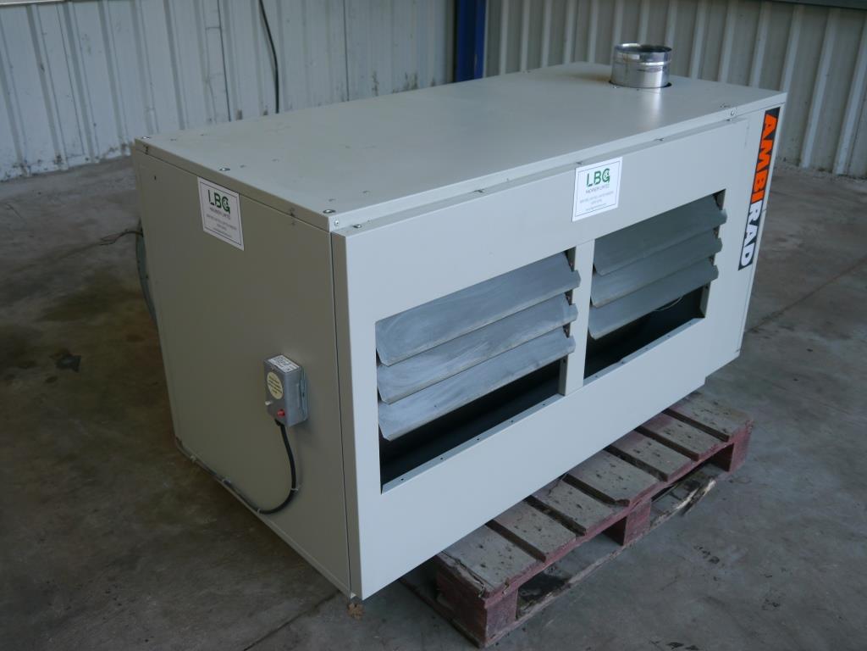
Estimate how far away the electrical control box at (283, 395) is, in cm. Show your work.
Edge pixels: (283, 355), (287, 427)
Real size ≈ 13.2 cm
Size in the image = √((287 - 283)² + (427 - 355)²) = 72 px
Focal length ≈ 850 px
Depth = focal length · real size / size in the image = 850 · 13.2 / 72 = 155.8 cm
